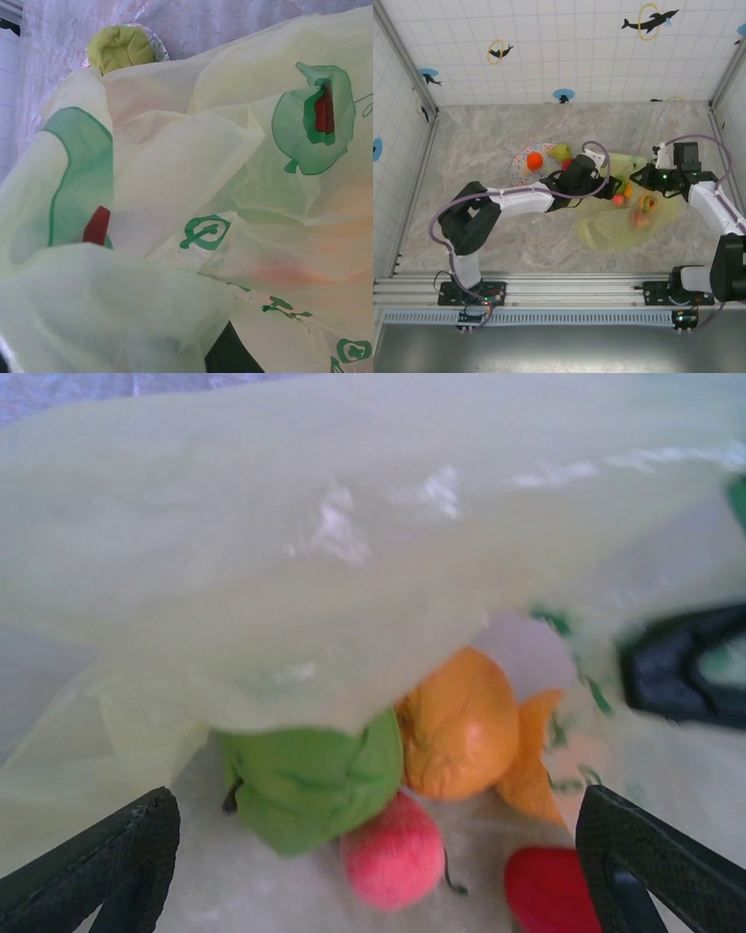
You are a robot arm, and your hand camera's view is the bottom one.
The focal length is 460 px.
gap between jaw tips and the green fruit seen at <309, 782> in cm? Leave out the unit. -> 4.8
